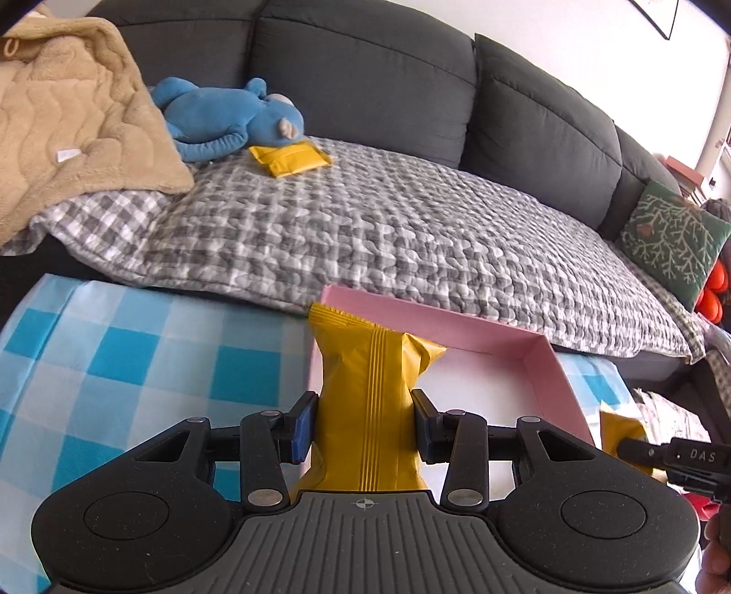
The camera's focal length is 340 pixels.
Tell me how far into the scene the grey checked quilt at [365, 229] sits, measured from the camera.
I'd estimate 37.3 cm.
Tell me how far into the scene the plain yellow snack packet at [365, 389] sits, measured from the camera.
I'd estimate 12.6 cm.
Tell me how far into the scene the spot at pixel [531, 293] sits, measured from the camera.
I'd estimate 39.7 cm.
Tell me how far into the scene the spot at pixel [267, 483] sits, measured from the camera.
I'd estimate 6.5 cm.
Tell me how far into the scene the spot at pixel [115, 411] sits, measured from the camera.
I'd estimate 19.5 cm.
